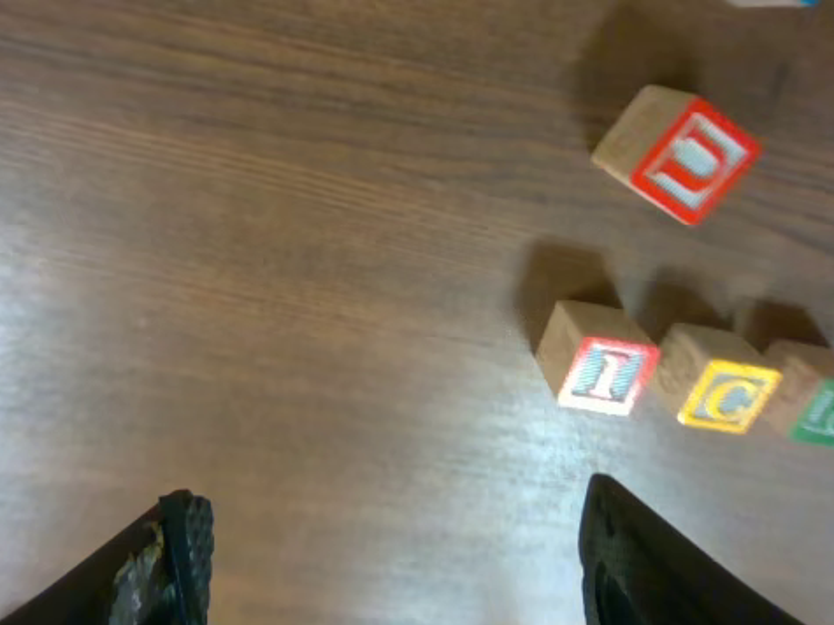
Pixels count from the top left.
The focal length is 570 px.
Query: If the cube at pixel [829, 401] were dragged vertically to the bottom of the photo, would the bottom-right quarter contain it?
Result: Yes
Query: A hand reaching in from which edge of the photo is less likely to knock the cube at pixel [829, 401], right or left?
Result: Left
